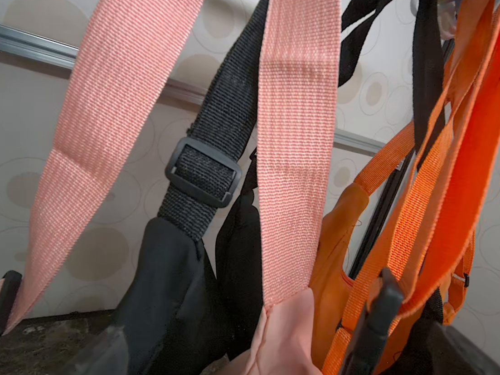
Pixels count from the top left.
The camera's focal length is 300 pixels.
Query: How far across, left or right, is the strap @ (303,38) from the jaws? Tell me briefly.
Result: Lining my fingers up with the strap @ (303,38) takes a sideways move of 13 millimetres right.
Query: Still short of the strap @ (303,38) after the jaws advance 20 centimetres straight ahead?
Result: no
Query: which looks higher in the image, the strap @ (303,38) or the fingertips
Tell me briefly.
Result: In the image, the strap @ (303,38) appears higher than the fingertips.
